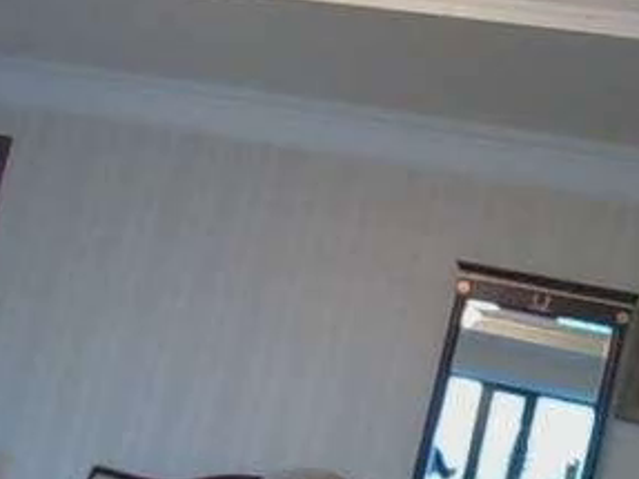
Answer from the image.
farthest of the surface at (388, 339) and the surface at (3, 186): surface at (3, 186)
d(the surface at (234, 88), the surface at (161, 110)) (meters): 0.39
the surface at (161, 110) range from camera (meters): 4.29
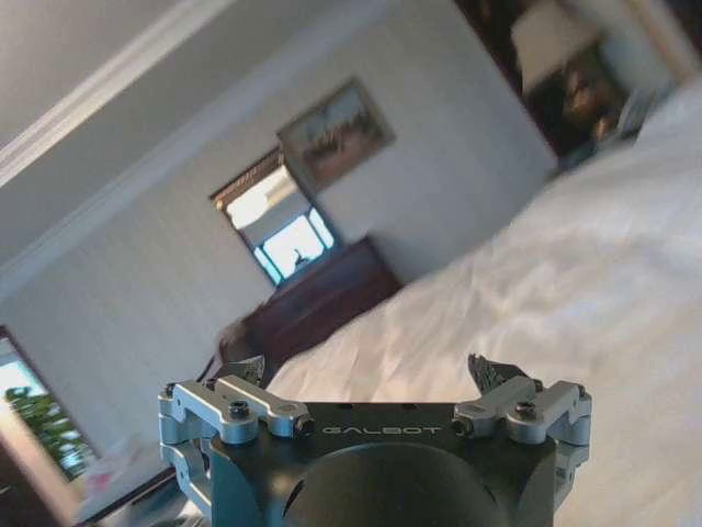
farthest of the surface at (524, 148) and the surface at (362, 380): surface at (524, 148)
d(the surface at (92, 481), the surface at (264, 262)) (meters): 2.16
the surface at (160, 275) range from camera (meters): 3.76
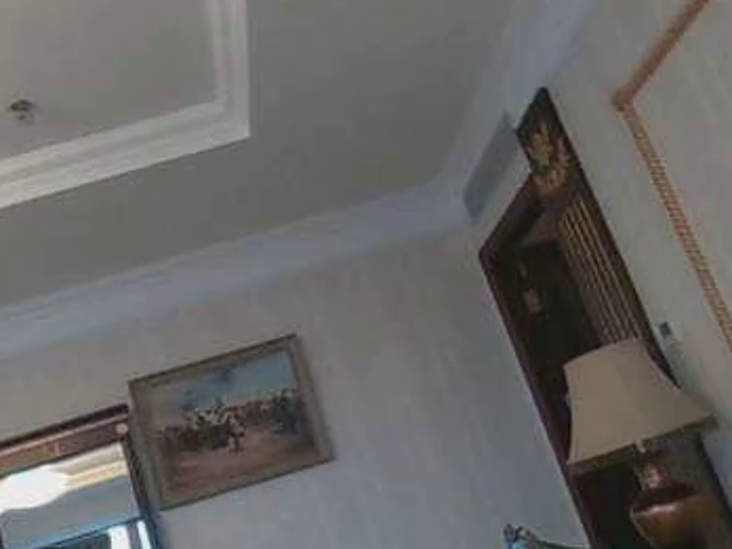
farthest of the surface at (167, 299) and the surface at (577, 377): surface at (167, 299)
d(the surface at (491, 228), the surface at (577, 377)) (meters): 1.35
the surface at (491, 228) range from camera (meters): 3.77
